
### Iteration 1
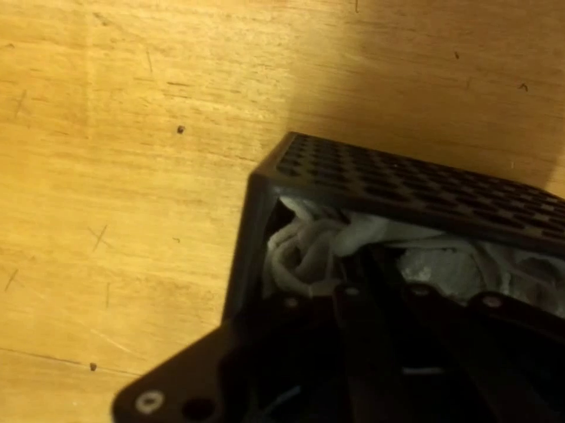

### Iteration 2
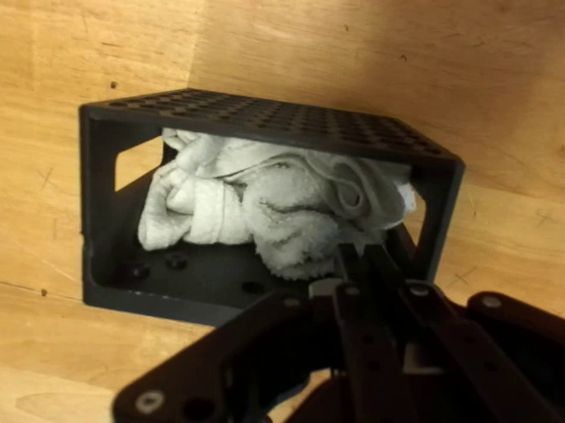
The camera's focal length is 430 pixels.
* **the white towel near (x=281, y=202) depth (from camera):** 20.8 centimeters
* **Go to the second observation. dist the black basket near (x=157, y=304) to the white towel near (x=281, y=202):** 7.4 centimeters
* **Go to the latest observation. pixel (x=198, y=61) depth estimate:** 26.7 centimeters
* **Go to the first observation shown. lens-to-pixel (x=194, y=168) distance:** 24.5 centimeters
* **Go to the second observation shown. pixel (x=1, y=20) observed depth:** 26.9 centimeters
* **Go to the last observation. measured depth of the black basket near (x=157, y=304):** 17.1 centimeters
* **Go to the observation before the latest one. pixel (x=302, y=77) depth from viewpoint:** 22.7 centimeters
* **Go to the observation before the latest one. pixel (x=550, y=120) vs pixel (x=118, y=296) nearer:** pixel (x=550, y=120)
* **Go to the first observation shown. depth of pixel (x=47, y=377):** 29.1 centimeters
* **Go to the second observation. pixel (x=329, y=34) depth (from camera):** 25.7 centimeters
